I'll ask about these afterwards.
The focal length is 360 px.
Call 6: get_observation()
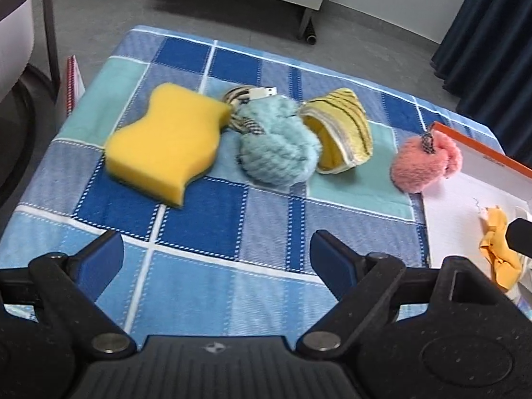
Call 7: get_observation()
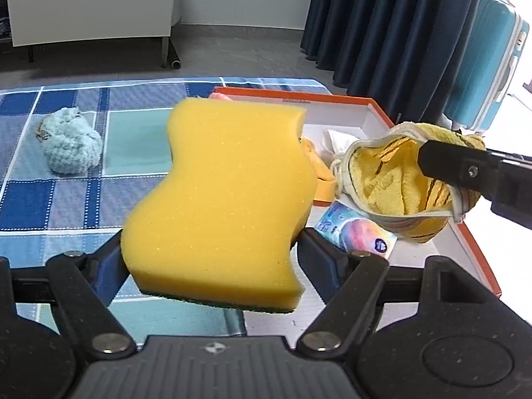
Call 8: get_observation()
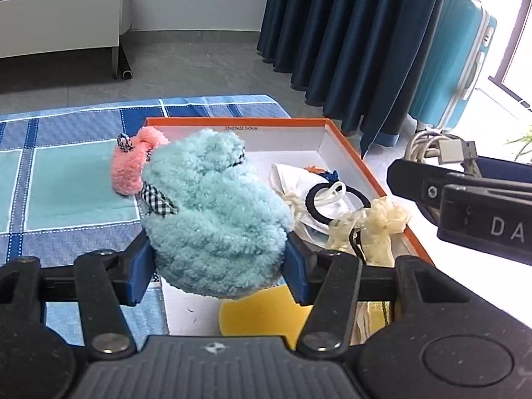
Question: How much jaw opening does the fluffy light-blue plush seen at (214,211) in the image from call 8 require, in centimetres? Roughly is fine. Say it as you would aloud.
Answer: Five centimetres.

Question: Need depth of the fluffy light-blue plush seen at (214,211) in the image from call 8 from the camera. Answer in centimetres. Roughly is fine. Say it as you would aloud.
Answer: Thirteen centimetres.

